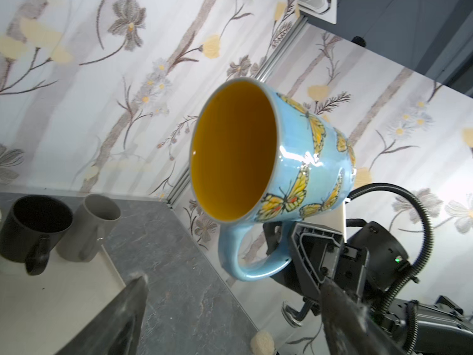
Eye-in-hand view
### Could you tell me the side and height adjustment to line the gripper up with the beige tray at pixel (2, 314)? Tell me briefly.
The offset is 0.331m to the left and 0.226m down.

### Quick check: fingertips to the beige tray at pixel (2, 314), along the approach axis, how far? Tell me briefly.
Approx. 0.118m.

